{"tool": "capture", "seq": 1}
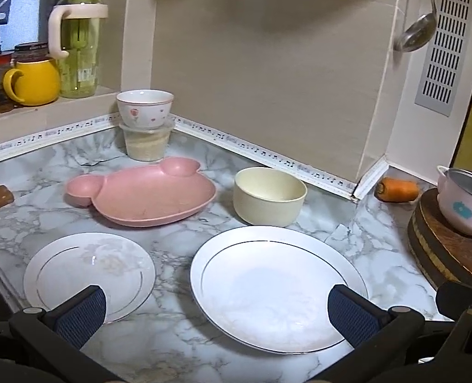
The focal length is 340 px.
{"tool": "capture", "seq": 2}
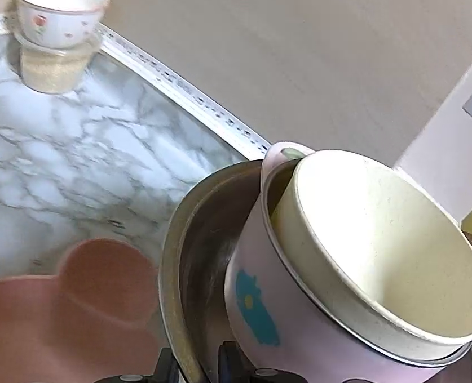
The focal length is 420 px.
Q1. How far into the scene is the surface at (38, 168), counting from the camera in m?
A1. I'd estimate 0.390 m.

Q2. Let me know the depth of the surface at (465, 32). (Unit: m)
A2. I'd estimate 0.317 m.

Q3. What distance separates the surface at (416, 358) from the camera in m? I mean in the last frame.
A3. Estimated at 0.128 m.

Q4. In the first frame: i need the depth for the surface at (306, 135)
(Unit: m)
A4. Maybe 0.564 m.

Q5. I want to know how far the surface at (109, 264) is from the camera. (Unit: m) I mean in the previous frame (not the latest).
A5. Roughly 0.399 m from the viewpoint.

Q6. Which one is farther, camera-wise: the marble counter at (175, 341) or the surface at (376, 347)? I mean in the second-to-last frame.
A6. The marble counter at (175, 341), it's more distant.

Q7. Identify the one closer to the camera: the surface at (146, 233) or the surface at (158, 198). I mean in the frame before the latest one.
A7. The surface at (146, 233) sits closer.

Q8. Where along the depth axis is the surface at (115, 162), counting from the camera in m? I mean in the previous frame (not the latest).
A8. It's about 0.651 m away.

